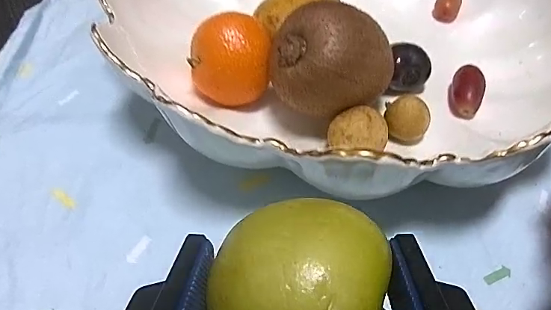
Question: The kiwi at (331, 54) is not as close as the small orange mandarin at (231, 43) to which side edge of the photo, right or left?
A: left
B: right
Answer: A

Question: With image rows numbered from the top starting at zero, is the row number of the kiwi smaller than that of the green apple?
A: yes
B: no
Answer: A

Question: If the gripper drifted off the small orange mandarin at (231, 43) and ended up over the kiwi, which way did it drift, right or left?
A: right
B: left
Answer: A

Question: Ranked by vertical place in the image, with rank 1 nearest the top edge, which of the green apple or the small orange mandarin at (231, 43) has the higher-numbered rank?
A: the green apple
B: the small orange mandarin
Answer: A

